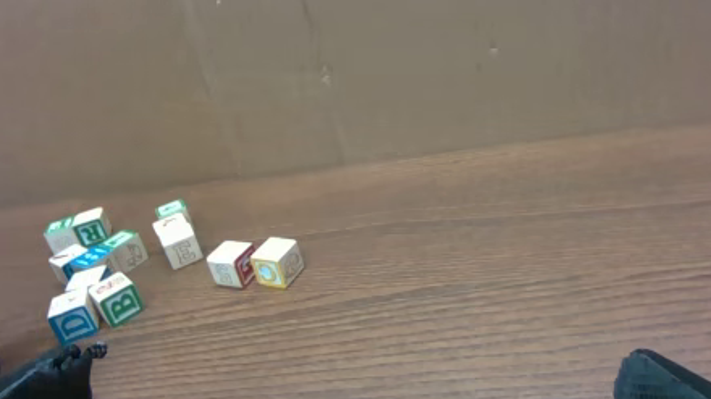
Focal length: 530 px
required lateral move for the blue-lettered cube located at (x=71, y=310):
left
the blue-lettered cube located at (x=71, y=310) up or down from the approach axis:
down
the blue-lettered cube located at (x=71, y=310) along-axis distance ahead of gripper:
10.7 inches
